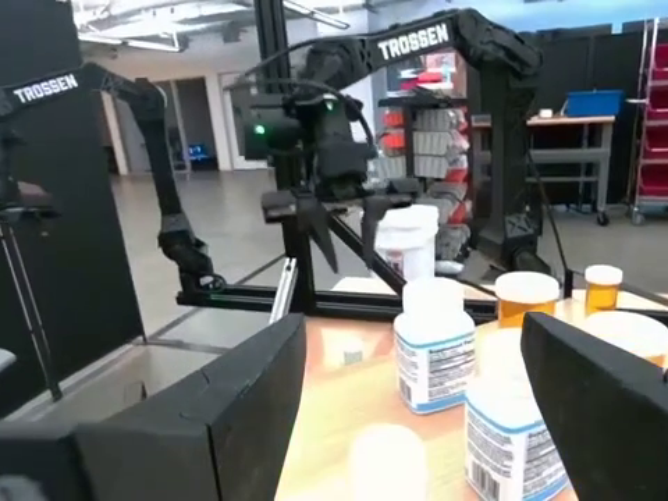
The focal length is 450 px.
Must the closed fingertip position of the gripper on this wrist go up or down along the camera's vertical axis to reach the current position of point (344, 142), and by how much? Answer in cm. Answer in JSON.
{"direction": "up", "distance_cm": 13.6}

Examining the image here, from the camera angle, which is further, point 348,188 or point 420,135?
point 420,135

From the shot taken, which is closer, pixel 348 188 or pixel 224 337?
pixel 348 188

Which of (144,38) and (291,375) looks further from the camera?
(144,38)

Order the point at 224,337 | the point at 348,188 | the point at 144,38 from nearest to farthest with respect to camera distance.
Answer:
1. the point at 348,188
2. the point at 224,337
3. the point at 144,38

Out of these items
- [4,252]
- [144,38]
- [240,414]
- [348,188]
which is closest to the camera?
[240,414]

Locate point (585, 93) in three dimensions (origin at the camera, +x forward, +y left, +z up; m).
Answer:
(3.473, -2.041, 1.273)

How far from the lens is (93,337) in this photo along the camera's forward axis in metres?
2.328

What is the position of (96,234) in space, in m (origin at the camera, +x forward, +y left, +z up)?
(2.300, 1.164, 0.079)

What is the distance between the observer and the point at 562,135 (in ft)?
12.358

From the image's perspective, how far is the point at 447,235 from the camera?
3023mm

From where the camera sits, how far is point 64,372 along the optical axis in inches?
86.63

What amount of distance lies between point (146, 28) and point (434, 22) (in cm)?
563.8

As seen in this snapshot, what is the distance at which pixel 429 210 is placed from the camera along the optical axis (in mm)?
2506

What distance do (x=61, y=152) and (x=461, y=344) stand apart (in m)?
2.307

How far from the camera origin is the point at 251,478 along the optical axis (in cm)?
7.2

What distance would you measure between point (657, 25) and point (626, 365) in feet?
15.215

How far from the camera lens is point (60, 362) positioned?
2.177 meters

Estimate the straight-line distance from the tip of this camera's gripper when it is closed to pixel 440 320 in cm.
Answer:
17.7

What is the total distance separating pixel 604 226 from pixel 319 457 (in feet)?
13.797

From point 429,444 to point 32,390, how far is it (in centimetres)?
232.9

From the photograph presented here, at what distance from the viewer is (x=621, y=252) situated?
312.9cm

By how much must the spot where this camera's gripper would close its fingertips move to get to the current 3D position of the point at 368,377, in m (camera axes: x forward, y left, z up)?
(0.233, -0.008, -0.078)

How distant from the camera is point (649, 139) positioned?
3523 mm

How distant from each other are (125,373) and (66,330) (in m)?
0.345

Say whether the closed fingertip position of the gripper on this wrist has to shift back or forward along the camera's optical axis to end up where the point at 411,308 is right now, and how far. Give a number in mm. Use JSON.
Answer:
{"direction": "forward", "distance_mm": 176}

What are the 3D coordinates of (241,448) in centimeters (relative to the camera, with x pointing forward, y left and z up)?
(6.8, 1.4, -3.0)
